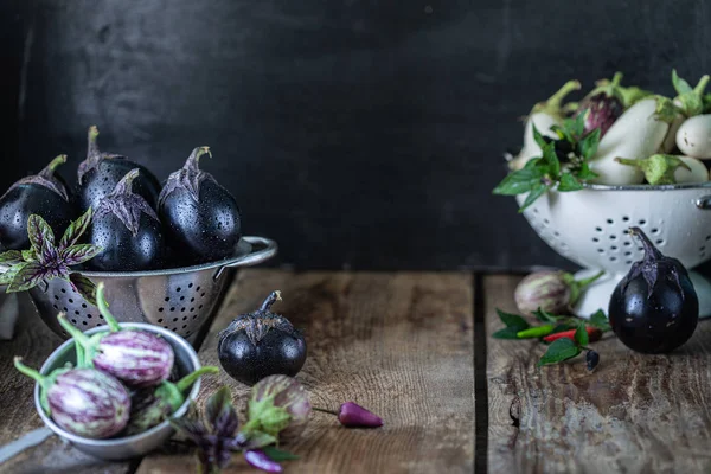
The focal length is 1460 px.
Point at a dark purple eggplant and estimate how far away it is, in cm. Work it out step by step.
Position in the image: (654, 302)
Edges: (640, 229), (653, 353)
Span in pixels = √((653 − 640)² + (353 − 229)²) = 125 px
Physical span ≈ 12.5 cm
Distance = focal length × physical span / span in pixels = 1460 × 12.5 / 125 = 146.0 cm
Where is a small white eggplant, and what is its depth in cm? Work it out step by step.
Position in the image: (542, 123)
Edges: (512, 170), (570, 81)
Span in pixels = √((570 − 512)² + (170 − 81)²) = 106 px
Physical span ≈ 11.9 cm
Distance = focal length × physical span / span in pixels = 1460 × 11.9 / 106 = 163.9 cm
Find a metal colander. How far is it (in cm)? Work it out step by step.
Position in the image: (152, 294)
Edges: (40, 315), (275, 254)
Span in pixels = √((275 − 40)² + (315 − 254)²) = 243 px
Physical span ≈ 23.8 cm
Distance = focal length × physical span / span in pixels = 1460 × 23.8 / 243 = 143.0 cm
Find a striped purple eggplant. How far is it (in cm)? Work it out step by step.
Position in the image: (125, 350)
Edges: (59, 315), (168, 376)
Span in pixels = √((168 − 59)² + (376 − 315)²) = 125 px
Physical span ≈ 10.5 cm
Distance = focal length × physical span / span in pixels = 1460 × 10.5 / 125 = 122.6 cm
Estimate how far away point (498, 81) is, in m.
1.843
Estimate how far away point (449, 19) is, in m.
1.826
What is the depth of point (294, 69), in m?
1.858
